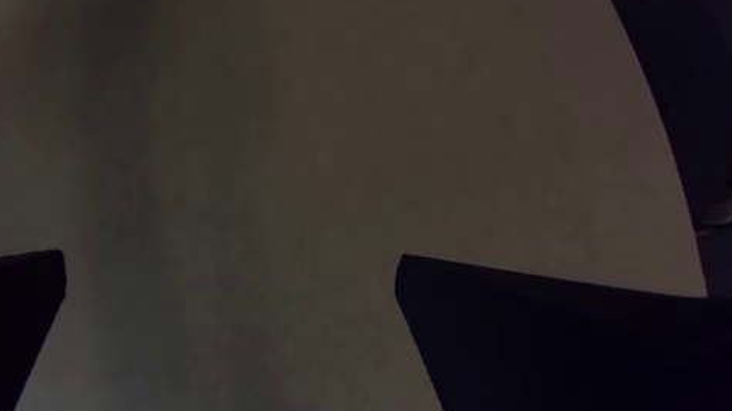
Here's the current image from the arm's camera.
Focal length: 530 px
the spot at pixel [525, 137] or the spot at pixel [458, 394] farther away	spot at pixel [525, 137]
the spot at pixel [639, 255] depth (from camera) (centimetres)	32.7
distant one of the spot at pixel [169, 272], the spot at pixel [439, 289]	spot at pixel [169, 272]
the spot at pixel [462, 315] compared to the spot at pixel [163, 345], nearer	spot at pixel [462, 315]
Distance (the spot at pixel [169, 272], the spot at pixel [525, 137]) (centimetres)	24.0
